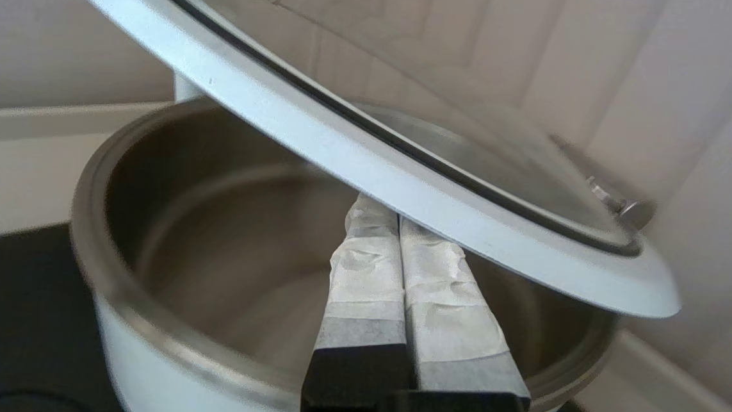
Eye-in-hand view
Given point (x=263, y=227) and the pot at pixel (x=141, y=364), return the one closer to the camera.
A: the pot at pixel (x=141, y=364) B: point (x=263, y=227)
Answer:
A
How far away from the viewer does point (x=84, y=373) sit?
A: 236 mm B: 338 mm
Answer:
A
Does point (x=81, y=138) sit beyond the 1000 mm mark from the camera?
A: No B: Yes
Answer:
A
Which sits in front relative to the camera, point (x=600, y=156) or point (x=493, y=59)?
A: point (x=493, y=59) B: point (x=600, y=156)
Answer:
B
How much distance separates the camera from point (x=636, y=345)?
A: 192 mm B: 343 mm C: 612 mm
Answer:
B
At what distance from the camera does point (x=589, y=108) appear?
A: 358 mm B: 175 mm
Answer:
A
Using depth, how far is point (x=600, y=156) from the pot at pixel (x=141, y=364)?
A: 366 mm B: 600 mm
Answer:
A
